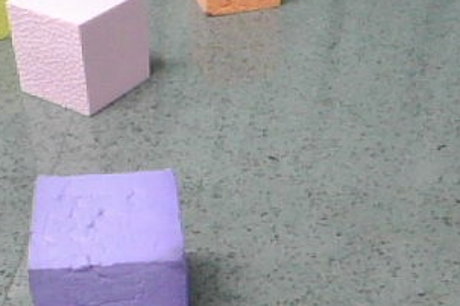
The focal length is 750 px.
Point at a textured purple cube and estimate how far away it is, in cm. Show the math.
Location: (107, 256)
Edges: (29, 277), (187, 269)
Size in pixels = sqrt((187 - 29)**2 + (277 - 269)**2) = 158 px
Real size ~ 5.7 cm
Depth = focal length * real size / size in pixels = 750 * 5.7 / 158 = 27.1 cm
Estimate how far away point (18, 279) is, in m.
0.35
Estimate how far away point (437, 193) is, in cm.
38.8
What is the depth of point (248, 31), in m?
0.55
